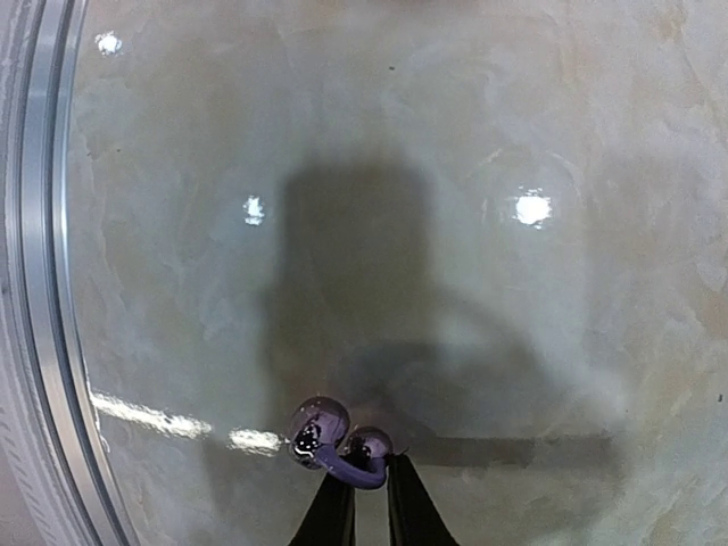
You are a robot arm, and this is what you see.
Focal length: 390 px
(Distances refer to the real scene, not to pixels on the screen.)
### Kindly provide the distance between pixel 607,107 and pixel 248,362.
approx. 4.7 inches

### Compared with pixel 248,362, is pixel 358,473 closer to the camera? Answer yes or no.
yes

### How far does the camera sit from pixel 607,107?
approx. 3.1 inches

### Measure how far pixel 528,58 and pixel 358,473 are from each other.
approx. 4.2 inches

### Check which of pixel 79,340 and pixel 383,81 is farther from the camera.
pixel 79,340

